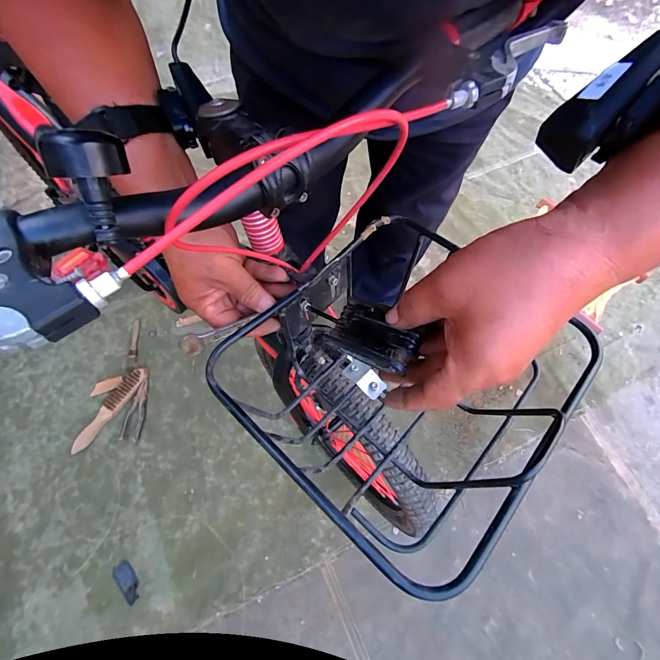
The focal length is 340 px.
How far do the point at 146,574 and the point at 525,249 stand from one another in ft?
3.285

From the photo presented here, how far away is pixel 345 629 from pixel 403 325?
2.810 feet

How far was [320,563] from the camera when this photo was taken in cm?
80.6

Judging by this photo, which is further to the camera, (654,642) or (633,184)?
(654,642)

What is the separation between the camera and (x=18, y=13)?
0.228m

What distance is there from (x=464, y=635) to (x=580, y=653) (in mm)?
250

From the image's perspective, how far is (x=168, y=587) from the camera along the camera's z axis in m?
0.763

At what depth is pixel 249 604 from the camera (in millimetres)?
771

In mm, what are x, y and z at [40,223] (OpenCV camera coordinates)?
(-145, -53, 169)

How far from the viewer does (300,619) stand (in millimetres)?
766

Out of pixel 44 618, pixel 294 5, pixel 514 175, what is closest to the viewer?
pixel 294 5

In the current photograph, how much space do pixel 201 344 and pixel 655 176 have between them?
1.014ft

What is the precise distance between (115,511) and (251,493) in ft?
1.100

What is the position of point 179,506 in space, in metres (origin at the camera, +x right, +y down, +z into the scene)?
(-0.376, 0.440, 0.839)

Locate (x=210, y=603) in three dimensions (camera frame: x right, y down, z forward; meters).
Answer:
(-0.270, 0.620, 0.762)

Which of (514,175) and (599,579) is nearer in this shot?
(599,579)

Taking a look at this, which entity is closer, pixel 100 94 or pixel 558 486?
pixel 100 94

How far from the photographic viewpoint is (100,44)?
24.5 centimetres

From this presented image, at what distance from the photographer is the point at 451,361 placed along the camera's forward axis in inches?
7.62

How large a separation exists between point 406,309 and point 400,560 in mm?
853

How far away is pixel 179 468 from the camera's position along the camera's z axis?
2.853 ft

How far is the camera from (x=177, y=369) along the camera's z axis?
967mm

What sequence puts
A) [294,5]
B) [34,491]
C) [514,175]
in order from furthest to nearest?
[514,175], [34,491], [294,5]
